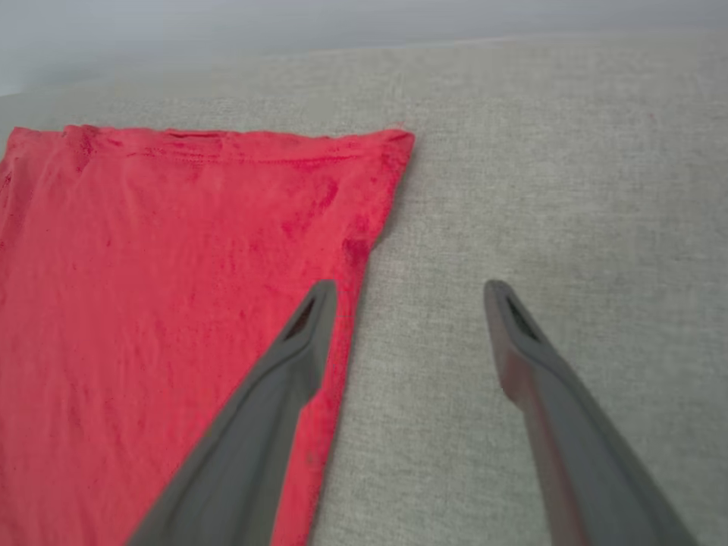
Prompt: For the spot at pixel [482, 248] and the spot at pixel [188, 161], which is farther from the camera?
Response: The spot at pixel [188, 161] lies farther out.

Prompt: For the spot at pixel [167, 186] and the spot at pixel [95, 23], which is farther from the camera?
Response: The spot at pixel [95, 23] lies farther out.

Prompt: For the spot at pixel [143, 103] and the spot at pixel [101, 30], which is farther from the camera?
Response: The spot at pixel [101, 30] lies farther out.

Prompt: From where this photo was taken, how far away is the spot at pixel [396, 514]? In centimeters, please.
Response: It's about 14.9 cm away.

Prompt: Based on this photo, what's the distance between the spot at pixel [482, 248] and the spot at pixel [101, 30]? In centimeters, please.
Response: It comes to 49.1 cm.

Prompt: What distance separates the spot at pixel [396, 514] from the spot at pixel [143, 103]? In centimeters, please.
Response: That's roughly 31.8 cm.

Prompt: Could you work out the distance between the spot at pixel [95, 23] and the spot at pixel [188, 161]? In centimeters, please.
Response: roughly 31.0 cm

